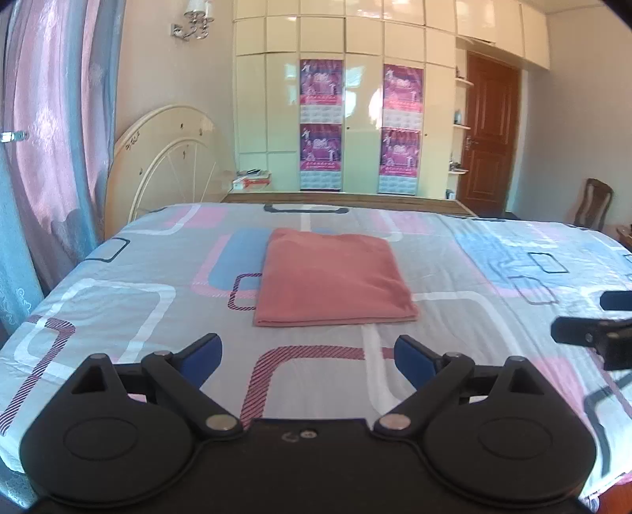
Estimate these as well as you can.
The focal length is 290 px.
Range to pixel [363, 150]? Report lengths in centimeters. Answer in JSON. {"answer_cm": 262}
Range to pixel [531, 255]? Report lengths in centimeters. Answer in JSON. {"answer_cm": 59}
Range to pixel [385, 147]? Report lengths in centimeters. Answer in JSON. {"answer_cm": 259}
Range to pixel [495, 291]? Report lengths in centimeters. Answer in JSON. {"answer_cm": 46}
